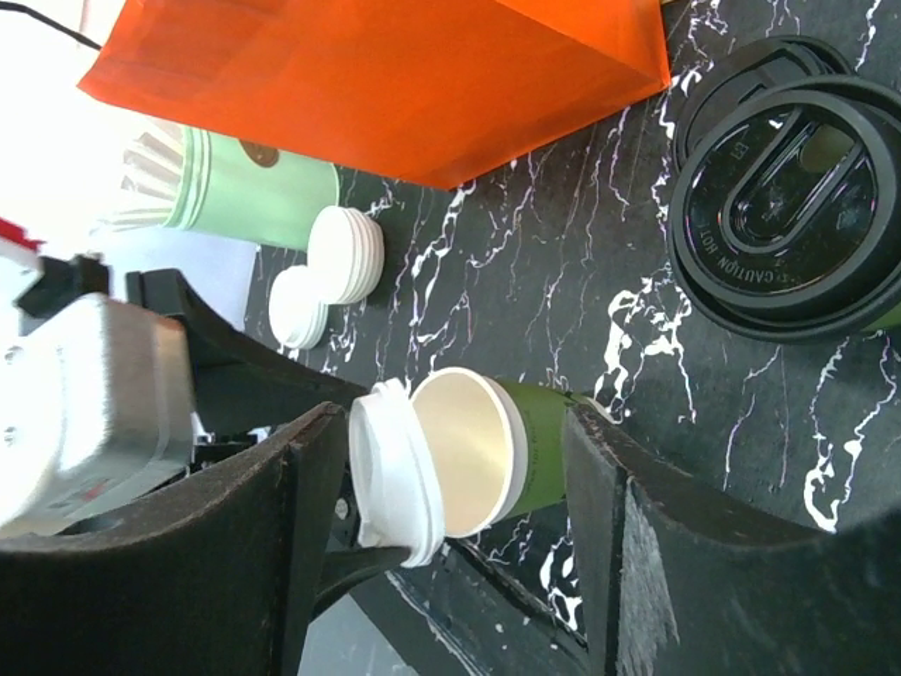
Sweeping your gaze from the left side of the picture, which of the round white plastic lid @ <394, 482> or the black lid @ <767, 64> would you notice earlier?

the round white plastic lid

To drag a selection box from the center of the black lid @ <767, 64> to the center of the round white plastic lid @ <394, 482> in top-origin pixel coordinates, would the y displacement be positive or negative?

positive

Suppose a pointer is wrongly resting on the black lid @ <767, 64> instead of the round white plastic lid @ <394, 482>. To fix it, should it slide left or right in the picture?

left

